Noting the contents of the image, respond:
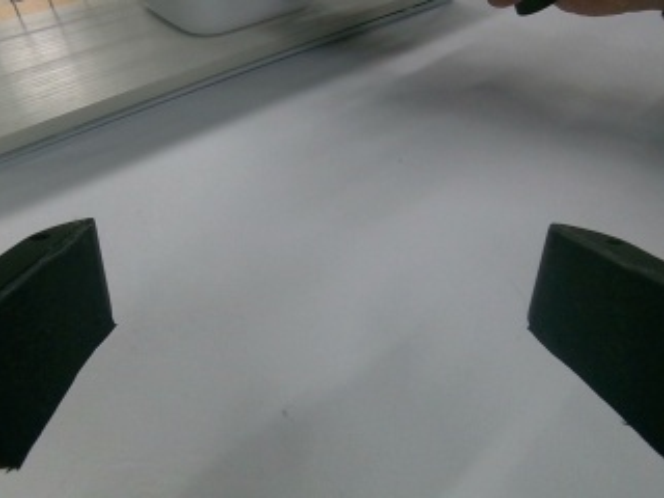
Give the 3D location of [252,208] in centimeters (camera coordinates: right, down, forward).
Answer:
(-3.9, -1.9, 21.3)

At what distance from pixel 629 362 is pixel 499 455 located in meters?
0.08

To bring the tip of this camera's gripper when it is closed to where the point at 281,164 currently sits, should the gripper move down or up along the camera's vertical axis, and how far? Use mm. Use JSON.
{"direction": "up", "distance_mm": 46}

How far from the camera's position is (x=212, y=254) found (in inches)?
7.57

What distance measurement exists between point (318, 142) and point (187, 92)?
9.5cm

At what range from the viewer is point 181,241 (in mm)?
196

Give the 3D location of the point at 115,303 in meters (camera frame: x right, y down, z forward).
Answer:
(-0.087, 0.022, 0.172)

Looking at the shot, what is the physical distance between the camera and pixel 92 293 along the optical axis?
0.272 ft

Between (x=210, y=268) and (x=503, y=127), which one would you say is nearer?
(x=210, y=268)

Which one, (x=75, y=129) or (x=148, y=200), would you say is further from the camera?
(x=75, y=129)

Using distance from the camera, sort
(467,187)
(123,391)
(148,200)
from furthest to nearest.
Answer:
(467,187), (148,200), (123,391)

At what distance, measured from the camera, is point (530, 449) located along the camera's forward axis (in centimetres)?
14.9

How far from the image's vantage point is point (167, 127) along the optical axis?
0.25 meters

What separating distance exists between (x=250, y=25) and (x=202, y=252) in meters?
0.20

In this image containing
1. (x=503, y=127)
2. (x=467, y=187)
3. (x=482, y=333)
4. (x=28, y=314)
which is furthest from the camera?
(x=503, y=127)

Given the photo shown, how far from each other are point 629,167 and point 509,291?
12.2 centimetres

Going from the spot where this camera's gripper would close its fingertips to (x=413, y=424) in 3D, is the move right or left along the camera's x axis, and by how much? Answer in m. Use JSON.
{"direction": "right", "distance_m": 0.028}

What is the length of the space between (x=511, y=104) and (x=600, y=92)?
0.07 metres

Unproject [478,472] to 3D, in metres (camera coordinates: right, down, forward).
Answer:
(0.044, 0.069, 0.142)

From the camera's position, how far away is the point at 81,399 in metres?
0.14

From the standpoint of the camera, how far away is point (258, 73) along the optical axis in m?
0.30

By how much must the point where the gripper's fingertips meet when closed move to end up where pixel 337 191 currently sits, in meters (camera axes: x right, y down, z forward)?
(0.003, -0.030, 0.113)

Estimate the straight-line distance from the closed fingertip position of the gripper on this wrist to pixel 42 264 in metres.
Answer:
0.06

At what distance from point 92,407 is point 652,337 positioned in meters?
0.15

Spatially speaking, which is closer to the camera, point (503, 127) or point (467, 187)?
point (467, 187)

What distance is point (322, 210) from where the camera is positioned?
216 millimetres

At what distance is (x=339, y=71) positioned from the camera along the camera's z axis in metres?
0.31
